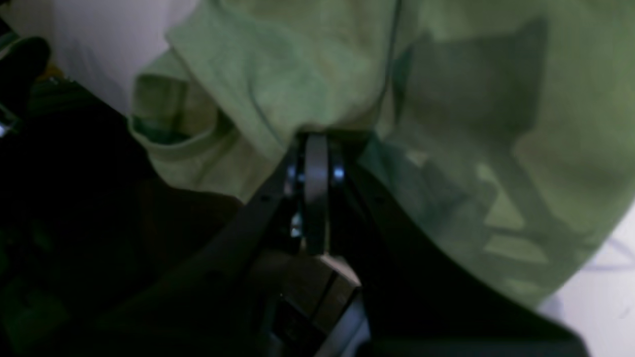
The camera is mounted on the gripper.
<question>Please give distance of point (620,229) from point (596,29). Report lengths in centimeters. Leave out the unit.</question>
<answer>8.2</answer>
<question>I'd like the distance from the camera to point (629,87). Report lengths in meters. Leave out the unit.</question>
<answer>0.090</answer>
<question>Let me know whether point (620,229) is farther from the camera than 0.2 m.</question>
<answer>No.</answer>
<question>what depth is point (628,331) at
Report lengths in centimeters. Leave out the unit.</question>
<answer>12.7</answer>
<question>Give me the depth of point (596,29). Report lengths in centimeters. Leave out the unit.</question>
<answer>9.2</answer>
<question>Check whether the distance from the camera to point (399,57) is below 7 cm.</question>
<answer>No.</answer>
